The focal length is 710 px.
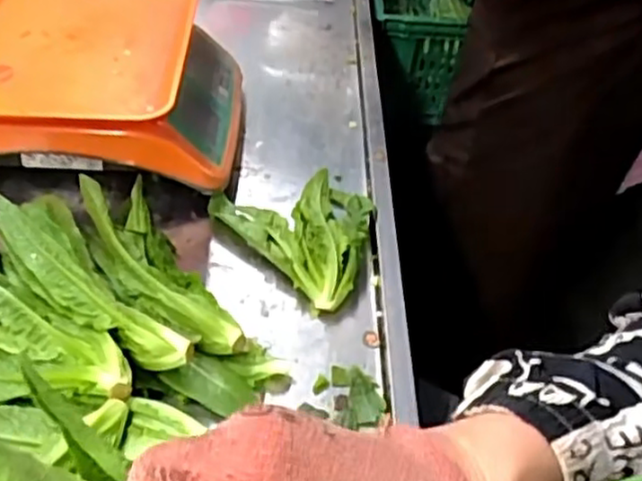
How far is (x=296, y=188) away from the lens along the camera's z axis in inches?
28.84

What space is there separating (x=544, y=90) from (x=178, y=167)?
15.39 inches

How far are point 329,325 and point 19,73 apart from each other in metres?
0.370

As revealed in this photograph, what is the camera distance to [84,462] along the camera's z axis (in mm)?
295

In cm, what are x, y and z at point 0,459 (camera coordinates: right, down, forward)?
(-11.9, 8.1, 26.2)

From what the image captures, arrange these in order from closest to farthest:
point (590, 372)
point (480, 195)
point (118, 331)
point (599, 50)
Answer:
1. point (590, 372)
2. point (118, 331)
3. point (599, 50)
4. point (480, 195)

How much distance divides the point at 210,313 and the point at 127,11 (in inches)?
14.27

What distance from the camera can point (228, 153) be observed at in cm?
71.6

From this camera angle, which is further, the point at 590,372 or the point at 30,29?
the point at 30,29

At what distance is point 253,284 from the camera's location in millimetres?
638

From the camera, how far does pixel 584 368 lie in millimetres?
307

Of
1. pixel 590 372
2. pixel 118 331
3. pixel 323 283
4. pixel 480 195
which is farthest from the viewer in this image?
pixel 480 195

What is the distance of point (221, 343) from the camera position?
1.830 feet

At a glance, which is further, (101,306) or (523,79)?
(523,79)

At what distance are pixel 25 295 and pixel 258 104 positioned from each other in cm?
37.7

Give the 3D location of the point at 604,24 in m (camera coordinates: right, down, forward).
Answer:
(0.269, -0.206, 0.679)

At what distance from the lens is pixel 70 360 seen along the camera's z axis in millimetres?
523

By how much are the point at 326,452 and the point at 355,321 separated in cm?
37.8

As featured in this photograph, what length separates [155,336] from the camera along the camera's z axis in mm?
522

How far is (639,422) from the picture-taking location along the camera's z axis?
28.6cm

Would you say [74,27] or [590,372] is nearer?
[590,372]

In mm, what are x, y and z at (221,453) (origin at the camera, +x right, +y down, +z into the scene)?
(-33, 71, 239)

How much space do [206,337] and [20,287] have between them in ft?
0.508
